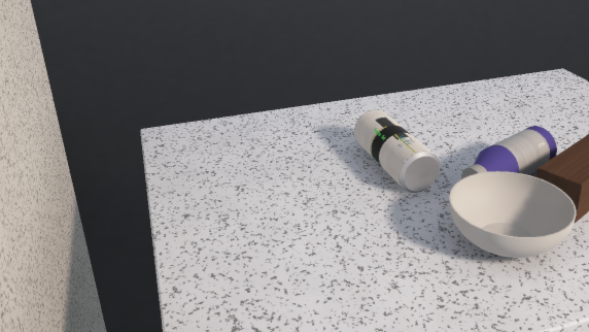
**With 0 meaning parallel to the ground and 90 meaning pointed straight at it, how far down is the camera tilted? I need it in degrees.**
29

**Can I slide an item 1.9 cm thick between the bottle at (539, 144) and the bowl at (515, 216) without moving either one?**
no

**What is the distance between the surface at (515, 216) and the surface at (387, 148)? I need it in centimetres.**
16.2

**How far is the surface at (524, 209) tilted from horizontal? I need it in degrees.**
42

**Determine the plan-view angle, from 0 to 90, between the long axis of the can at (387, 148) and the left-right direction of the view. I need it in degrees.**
71

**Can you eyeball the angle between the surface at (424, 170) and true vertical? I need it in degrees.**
0

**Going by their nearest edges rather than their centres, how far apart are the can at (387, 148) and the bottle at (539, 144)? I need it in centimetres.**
2.7

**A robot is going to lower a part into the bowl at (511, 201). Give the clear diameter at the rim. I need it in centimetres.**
11.8

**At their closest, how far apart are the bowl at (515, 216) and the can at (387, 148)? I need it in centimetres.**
5.5

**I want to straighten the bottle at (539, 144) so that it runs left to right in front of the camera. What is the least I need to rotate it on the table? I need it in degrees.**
36

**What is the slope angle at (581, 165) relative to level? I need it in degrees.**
0

